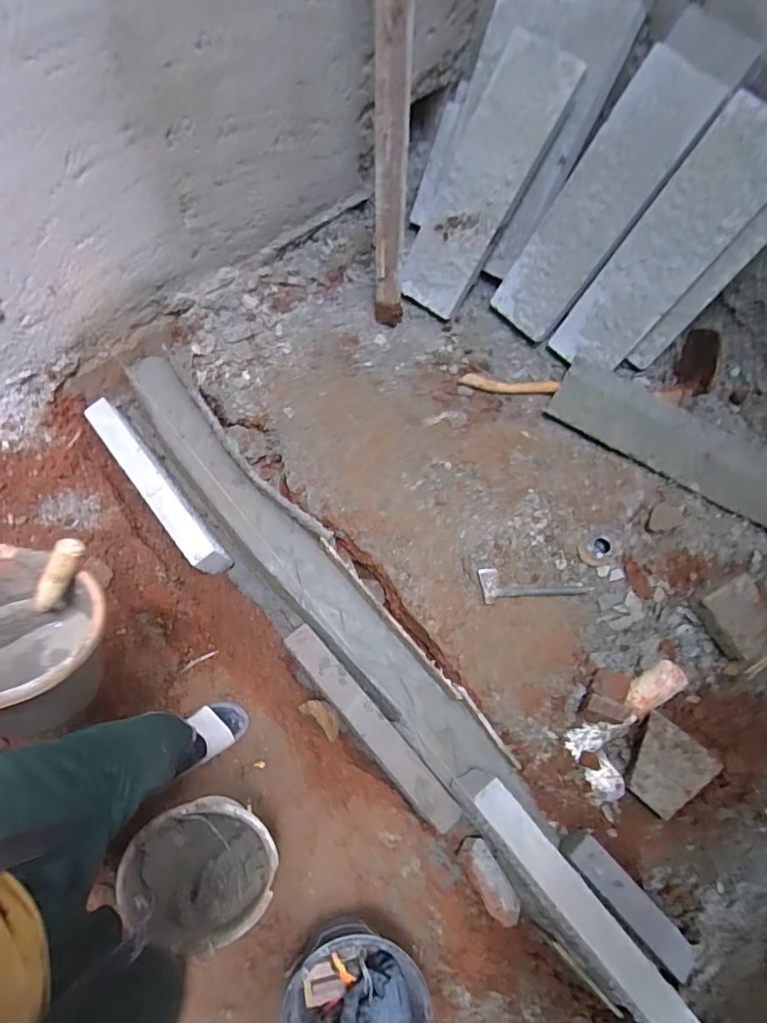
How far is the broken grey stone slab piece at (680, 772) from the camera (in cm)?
121.7
